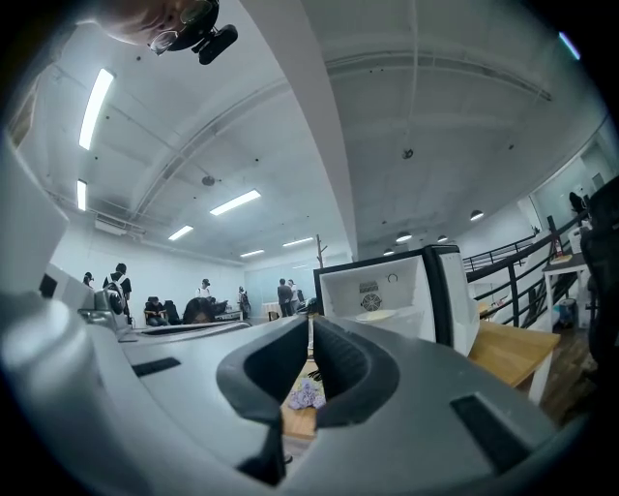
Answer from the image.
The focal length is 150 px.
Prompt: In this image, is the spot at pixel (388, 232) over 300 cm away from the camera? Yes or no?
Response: yes

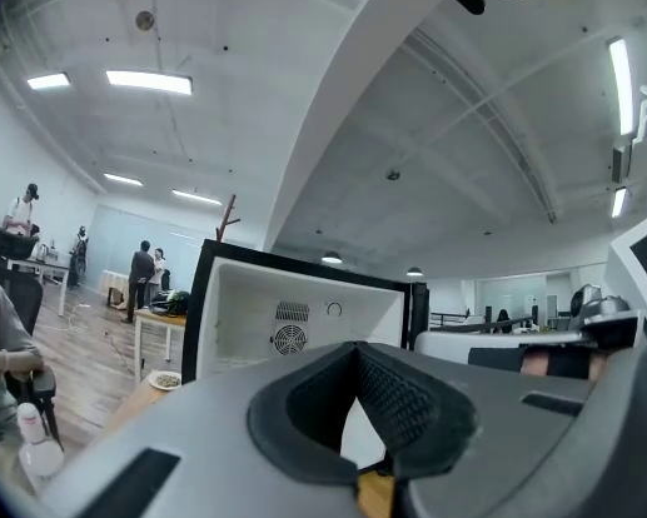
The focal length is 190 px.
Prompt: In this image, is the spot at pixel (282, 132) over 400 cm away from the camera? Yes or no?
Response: no

